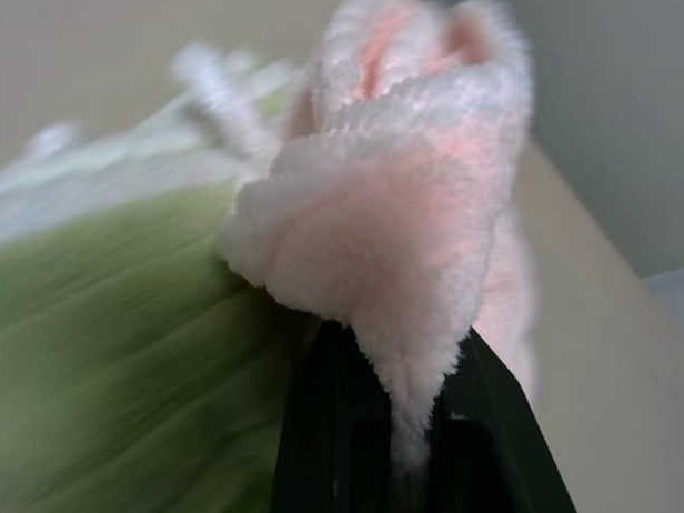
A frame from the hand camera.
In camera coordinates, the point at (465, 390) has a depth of 63 millimeters.
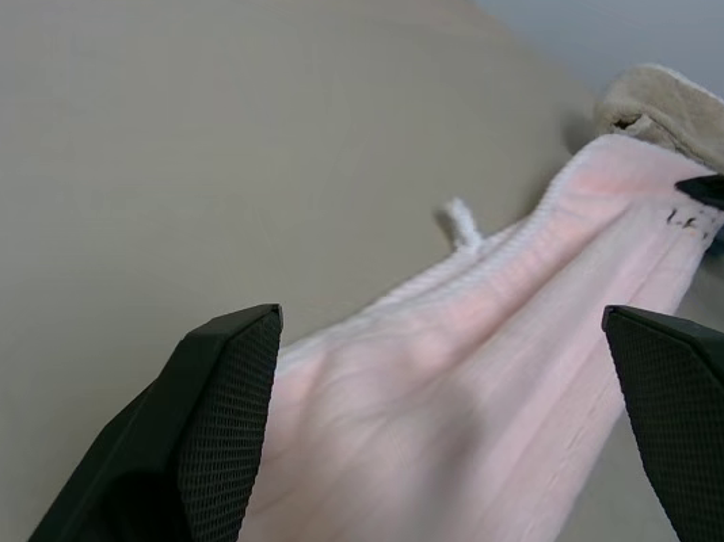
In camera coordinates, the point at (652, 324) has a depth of 86 millimeters.
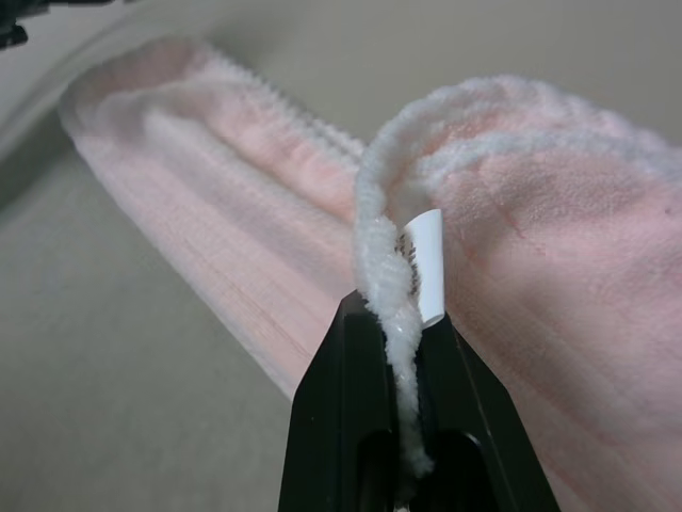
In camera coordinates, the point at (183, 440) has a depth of 157 millimeters.
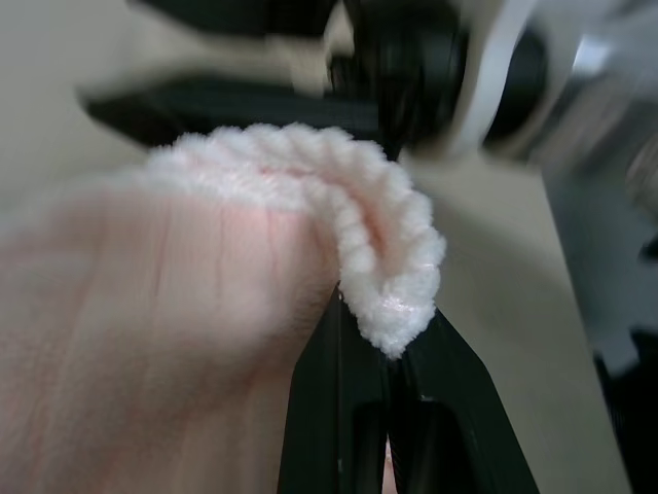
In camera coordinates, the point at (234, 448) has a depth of 79 millimeters.
